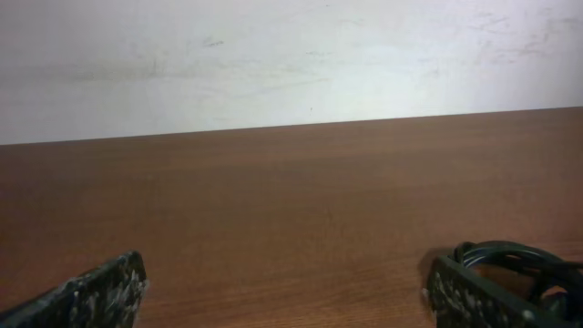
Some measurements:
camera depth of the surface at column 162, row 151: 539 mm
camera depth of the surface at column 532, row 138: 559 mm
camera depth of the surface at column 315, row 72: 582 mm
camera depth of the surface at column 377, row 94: 622 mm
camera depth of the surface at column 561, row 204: 389 mm
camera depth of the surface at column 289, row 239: 344 mm
